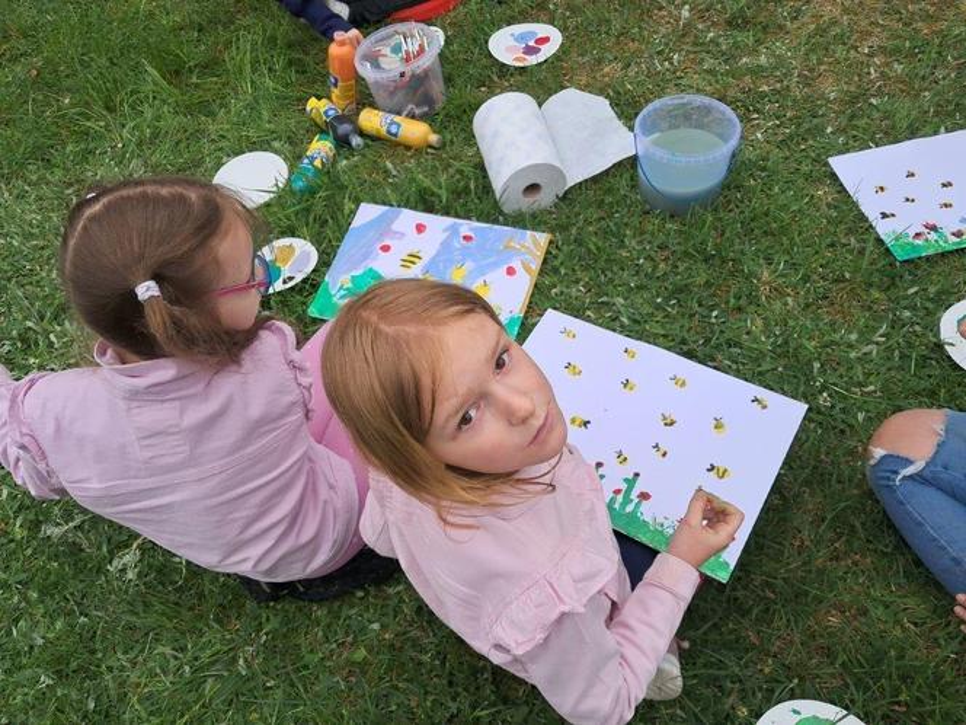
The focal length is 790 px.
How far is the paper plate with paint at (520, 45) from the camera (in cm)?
244.3
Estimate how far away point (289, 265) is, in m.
2.094
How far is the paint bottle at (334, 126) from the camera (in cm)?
229.5
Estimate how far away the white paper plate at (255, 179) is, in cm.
233.0
